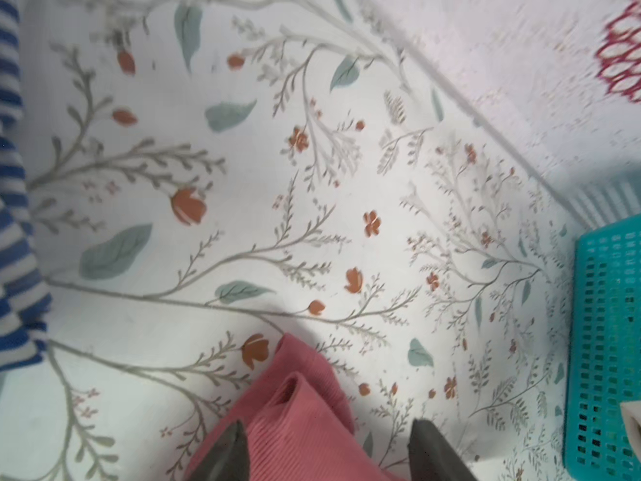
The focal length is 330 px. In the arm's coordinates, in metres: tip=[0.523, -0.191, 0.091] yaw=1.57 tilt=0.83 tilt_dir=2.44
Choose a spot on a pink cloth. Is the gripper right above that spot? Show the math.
Pink cloth: at (308, 469)
Where the gripper would land: (264, 402)
Offset right in the image ≈ 0.014 m
Offset up in the image ≈ -0.024 m
Image right, in the arm's axes = (cos(yaw), sin(yaw)) = (cos(1.57), sin(1.57)) = (0.001, 1.000)
Image up, in the arm's axes = (-sin(yaw), cos(yaw)) = (-1.000, 0.001)
Move = offset right × image right + offset up × image up = 0.014 × (0.001, 1.000) + (-0.024) × (-1.000, 0.001) = (0.024, 0.014) m
New position = tip + move = (0.523, -0.191) + (0.024, 0.014) = (0.547, -0.177) m
Distance to move = √(0.024² + 0.014²) = 0.028 m
Lined up (within 0.02 m)? 0.028 ≥ 0.02, so no
